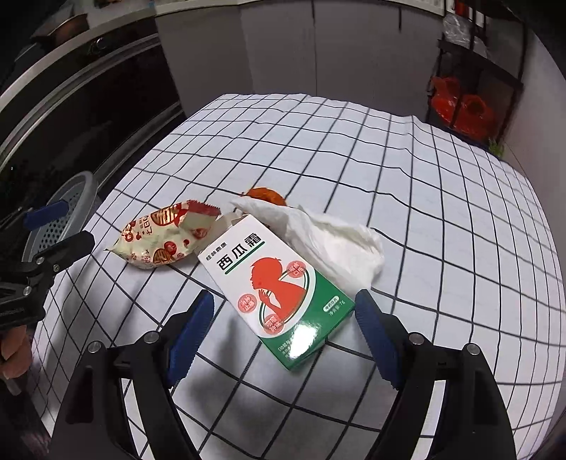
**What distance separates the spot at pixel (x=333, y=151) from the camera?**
23.2 cm

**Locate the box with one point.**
(x=279, y=287)

